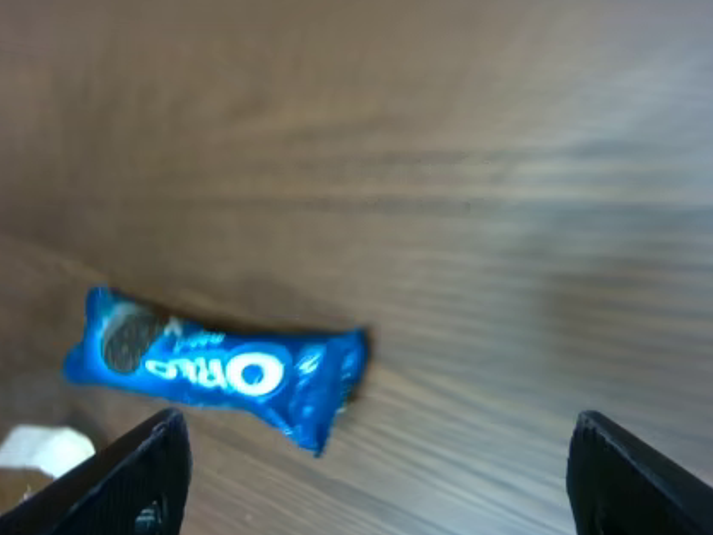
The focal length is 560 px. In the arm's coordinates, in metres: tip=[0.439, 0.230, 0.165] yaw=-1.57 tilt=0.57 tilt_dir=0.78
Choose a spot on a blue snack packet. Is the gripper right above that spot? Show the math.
Blue snack packet: at (284, 376)
Spot straight below the gripper: (532, 305)
Gap right in the image ≈ -0.110 m
Gap up in the image ≈ -0.038 m
Image right, in the arm's axes = (cos(yaw), sin(yaw)) = (cos(-1.57), sin(-1.57)) = (0.001, -1.000)
Image up, in the arm's axes = (-sin(yaw), cos(yaw)) = (1.000, 0.001)
Move = gap right × image right + gap up × image up = -0.110 × (0.001, -1.000) + (-0.038) × (1.000, 0.001) = (-0.038, 0.110) m
New position = tip + move = (0.439, 0.230) + (-0.038, 0.110) = (0.401, 0.340) m
Distance to move = √((-0.038)² + 0.110²) = 0.116 m
Lined up (within 0.02 m)? 0.116 ≥ 0.02, so no
